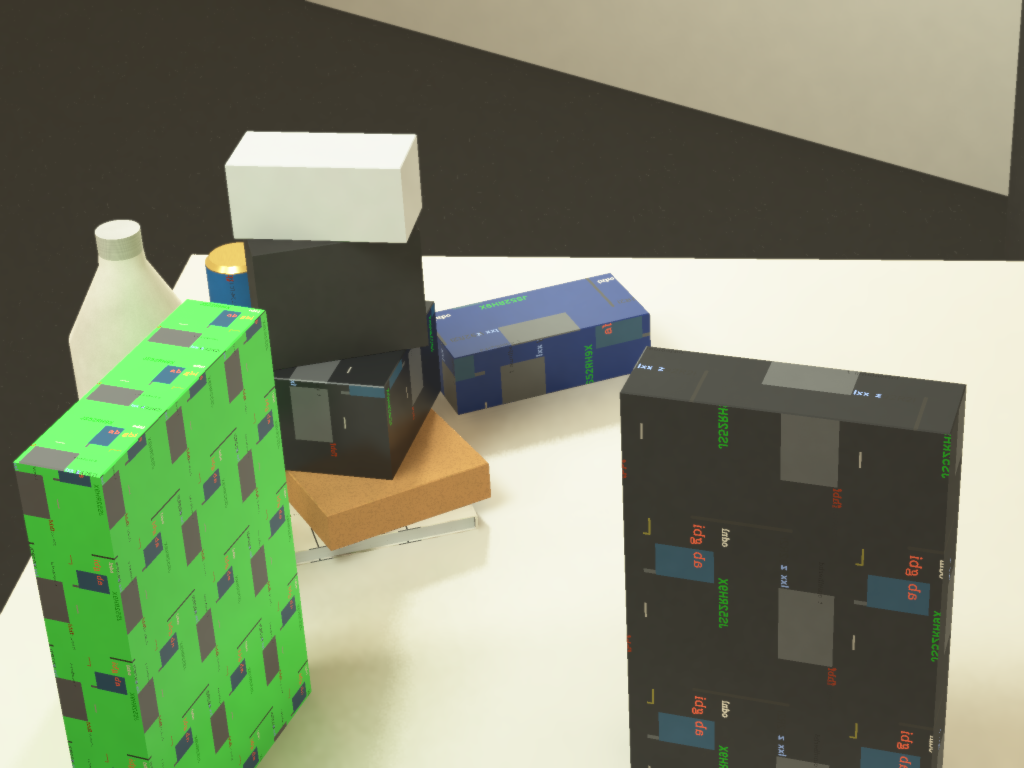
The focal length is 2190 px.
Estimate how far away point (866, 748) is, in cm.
136.3
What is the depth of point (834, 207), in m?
3.958
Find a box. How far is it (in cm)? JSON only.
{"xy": [539, 342], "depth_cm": 183.7}
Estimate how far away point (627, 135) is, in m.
4.281
